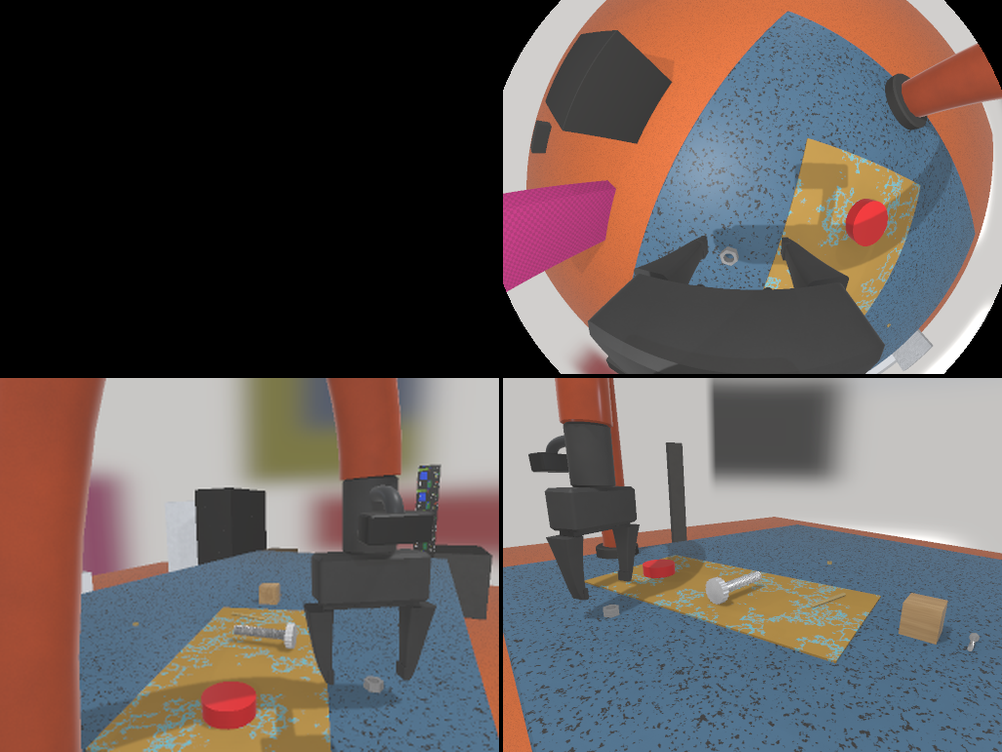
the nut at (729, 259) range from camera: 7.4 in.
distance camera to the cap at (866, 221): 6.3 in.
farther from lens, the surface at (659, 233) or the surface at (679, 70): The surface at (679, 70).
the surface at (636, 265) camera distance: 7.9 in.
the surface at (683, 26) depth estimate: 32.7 in.
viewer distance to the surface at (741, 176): 7.1 in.
